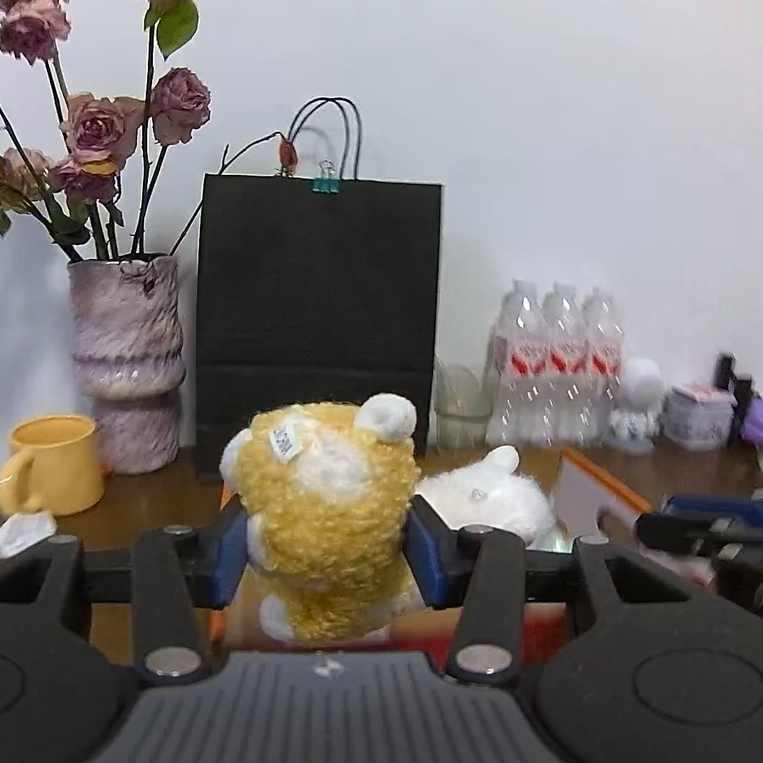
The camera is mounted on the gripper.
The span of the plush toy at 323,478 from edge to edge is 4 cm.
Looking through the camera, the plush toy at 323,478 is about 13 cm away.
